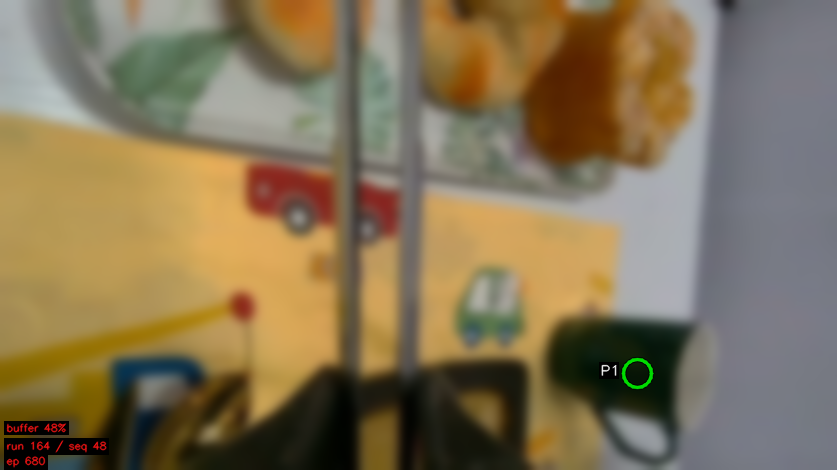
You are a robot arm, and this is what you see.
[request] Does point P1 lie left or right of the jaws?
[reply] right
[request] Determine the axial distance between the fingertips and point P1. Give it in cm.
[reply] 16.0 cm
